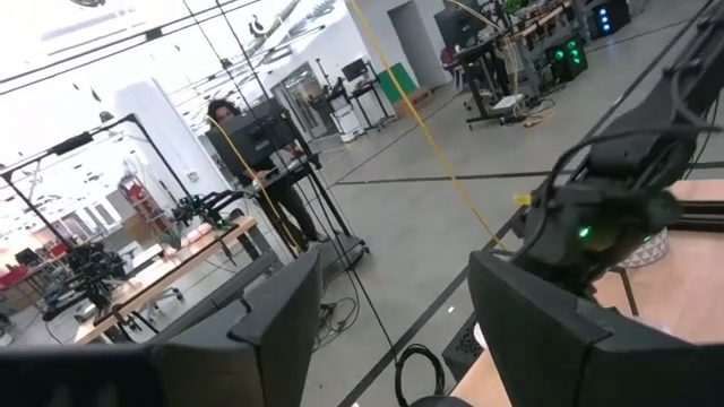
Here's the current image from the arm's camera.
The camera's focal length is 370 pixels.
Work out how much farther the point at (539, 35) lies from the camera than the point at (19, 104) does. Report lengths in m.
2.13

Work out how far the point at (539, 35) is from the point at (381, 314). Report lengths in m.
4.30

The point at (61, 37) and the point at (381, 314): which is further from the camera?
point at (61, 37)

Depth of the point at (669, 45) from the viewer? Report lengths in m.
4.16

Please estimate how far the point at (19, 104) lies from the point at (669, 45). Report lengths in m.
6.25

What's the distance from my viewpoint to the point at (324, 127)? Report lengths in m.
6.06

